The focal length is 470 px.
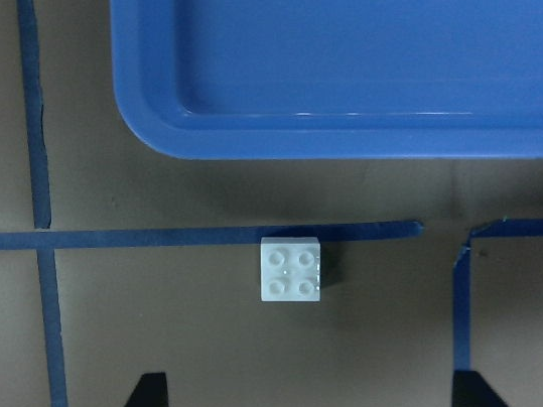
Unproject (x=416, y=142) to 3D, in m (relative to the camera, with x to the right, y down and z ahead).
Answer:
(0.069, -0.029, 0.222)

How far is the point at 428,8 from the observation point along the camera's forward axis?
0.243 metres

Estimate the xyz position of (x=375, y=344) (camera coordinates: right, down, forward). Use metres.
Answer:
(0.059, 0.080, 0.263)

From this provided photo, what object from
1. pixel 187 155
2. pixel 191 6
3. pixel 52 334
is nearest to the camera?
pixel 187 155

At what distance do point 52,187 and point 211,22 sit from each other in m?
0.124

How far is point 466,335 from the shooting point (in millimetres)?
262

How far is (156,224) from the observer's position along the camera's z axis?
0.259 m

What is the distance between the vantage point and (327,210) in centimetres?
25.6

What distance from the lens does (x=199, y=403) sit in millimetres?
269

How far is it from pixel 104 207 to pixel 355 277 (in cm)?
14.5

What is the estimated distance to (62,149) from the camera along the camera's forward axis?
0.840 feet

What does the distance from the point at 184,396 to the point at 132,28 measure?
0.657 feet

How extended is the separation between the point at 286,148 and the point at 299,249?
2.22 inches

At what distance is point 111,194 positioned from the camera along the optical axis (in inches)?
10.16

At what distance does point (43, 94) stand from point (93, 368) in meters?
0.156

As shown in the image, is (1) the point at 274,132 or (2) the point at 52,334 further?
(2) the point at 52,334

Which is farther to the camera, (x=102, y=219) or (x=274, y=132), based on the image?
(x=102, y=219)

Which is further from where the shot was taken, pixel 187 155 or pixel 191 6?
pixel 191 6

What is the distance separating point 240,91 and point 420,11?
10.3 cm

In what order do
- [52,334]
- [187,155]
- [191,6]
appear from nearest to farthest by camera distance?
[187,155], [191,6], [52,334]

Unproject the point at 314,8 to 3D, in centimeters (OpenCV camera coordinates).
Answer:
(2.3, -10.2, 24.5)

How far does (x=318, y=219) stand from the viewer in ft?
0.842

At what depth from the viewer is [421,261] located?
25.8cm
